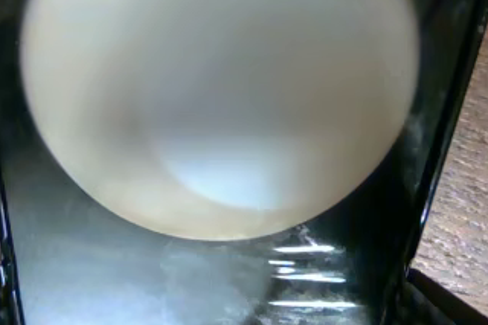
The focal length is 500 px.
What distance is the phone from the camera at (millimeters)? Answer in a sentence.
The distance from the camera to the phone is 87 millimeters.
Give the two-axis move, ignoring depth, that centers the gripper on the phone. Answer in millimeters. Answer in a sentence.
Aiming the tool tip at the phone without moving forward requires 14 millimeters to the left and 6 millimeters up.
